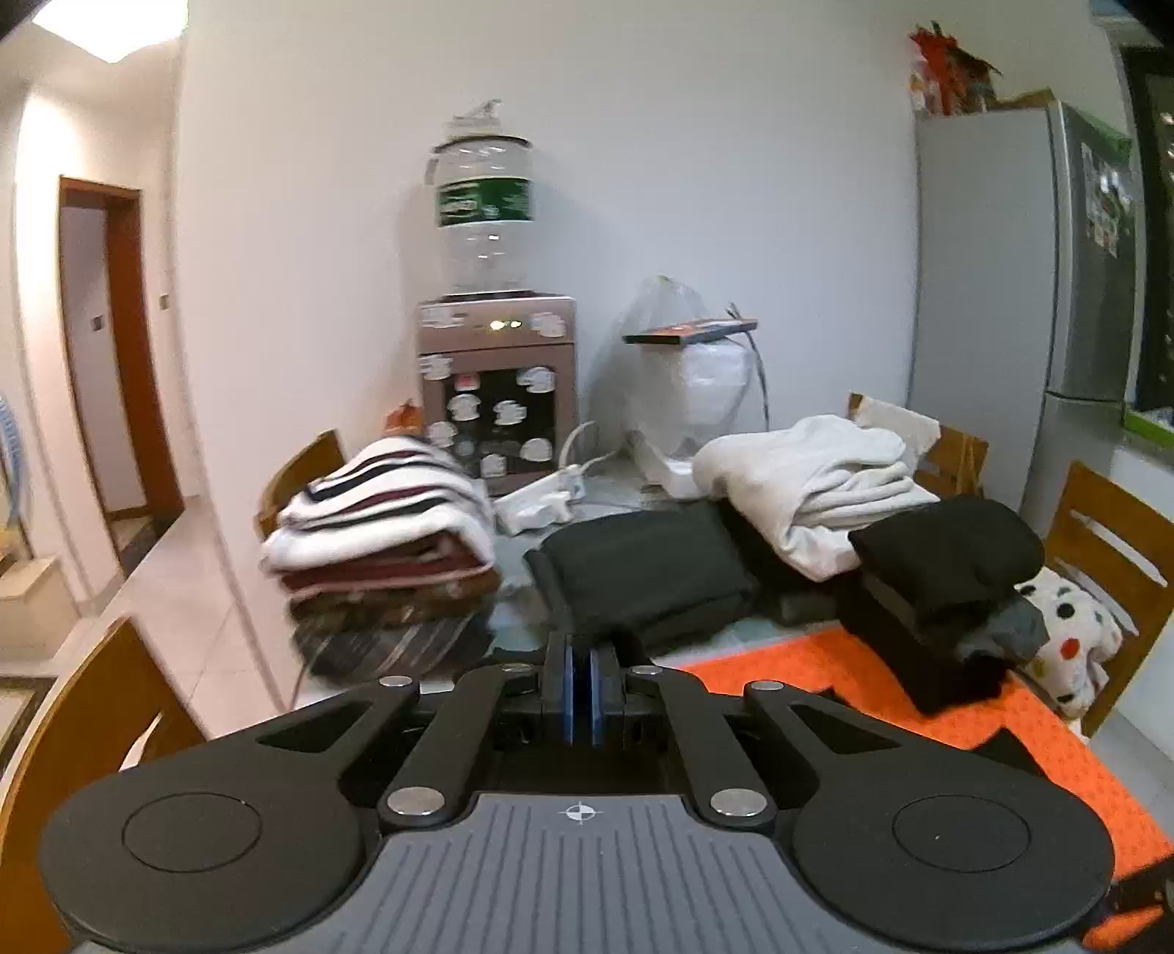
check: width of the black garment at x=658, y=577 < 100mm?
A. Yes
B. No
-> B
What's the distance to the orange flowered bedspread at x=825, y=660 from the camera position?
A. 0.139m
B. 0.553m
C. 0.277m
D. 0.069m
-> B
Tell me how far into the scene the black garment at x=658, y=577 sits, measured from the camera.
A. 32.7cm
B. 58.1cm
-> B
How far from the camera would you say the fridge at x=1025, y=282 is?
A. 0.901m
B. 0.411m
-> A
